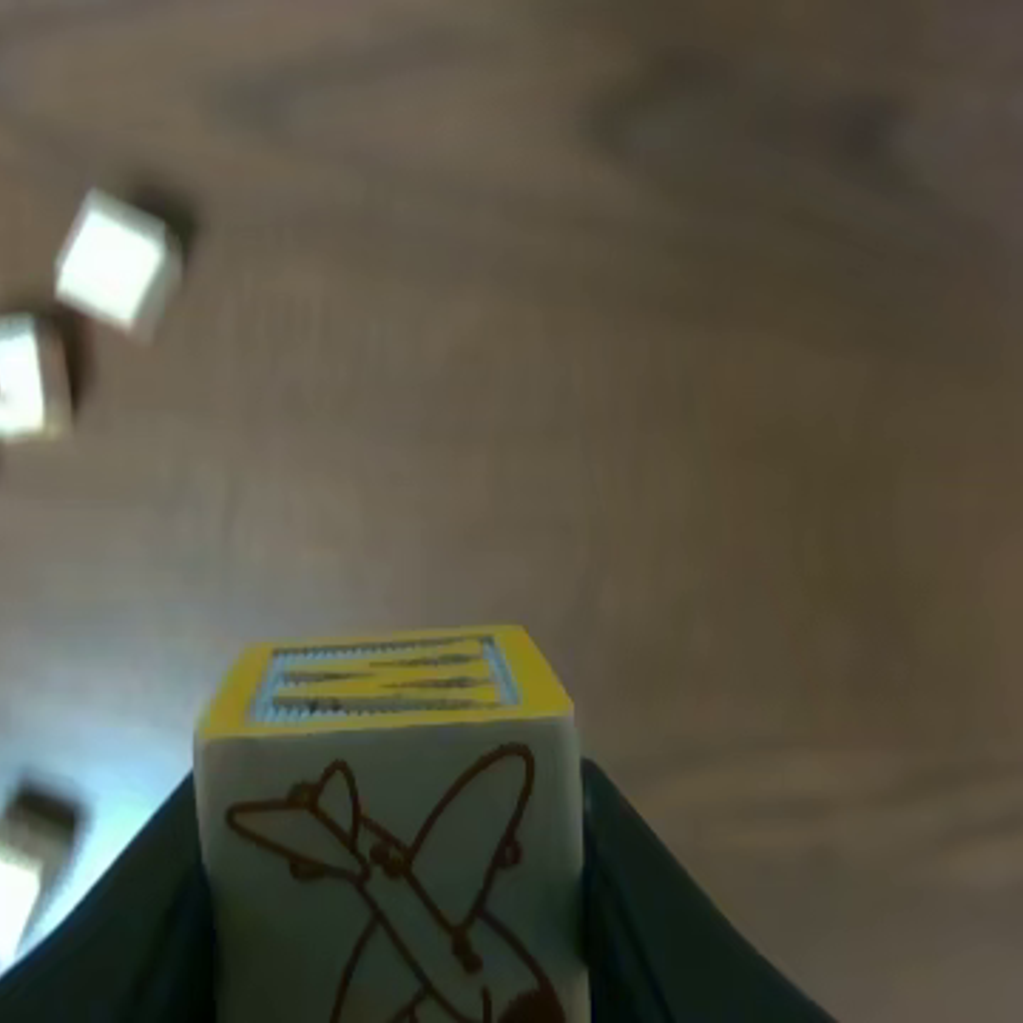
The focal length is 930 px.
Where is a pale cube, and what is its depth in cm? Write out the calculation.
Location: (4, 350)
Edge pixels: (4, 320), (18, 438)
Apparent size = √((18 - 4)² + (438 - 320)²) = 119 px
True size ≈ 4.1 cm
Distance = focal length × true size / apparent size = 930 × 4.1 / 119 = 32.0 cm
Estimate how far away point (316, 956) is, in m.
0.073
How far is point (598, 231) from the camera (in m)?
0.339
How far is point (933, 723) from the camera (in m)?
0.343
